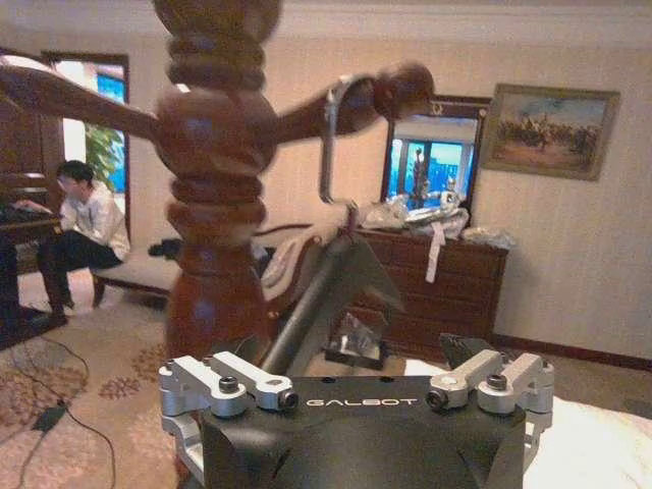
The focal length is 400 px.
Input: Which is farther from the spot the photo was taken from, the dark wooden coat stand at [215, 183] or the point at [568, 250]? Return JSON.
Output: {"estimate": "point at [568, 250]"}
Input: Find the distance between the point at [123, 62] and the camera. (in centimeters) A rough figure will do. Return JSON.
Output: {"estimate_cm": 366}
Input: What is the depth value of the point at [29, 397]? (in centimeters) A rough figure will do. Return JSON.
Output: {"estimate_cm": 208}
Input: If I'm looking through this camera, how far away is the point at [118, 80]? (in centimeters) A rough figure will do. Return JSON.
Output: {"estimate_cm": 373}
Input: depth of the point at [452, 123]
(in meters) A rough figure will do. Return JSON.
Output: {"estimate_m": 3.06}
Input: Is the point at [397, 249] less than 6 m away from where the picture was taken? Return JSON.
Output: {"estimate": true}
